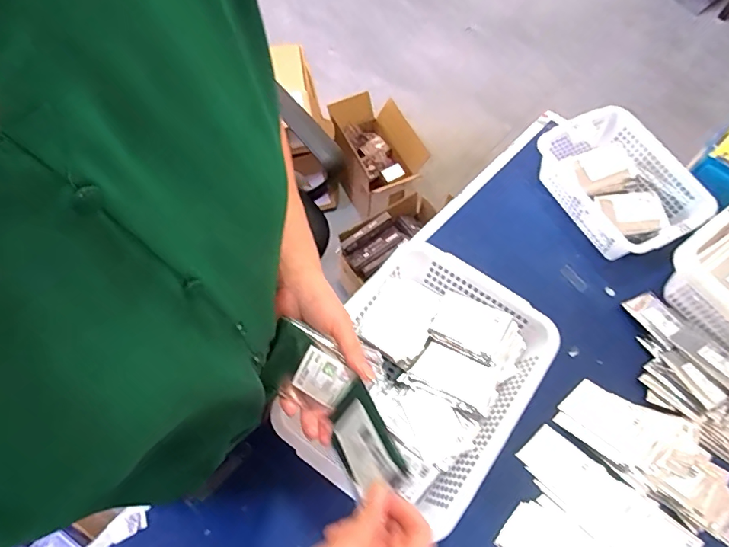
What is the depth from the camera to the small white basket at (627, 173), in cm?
80.8
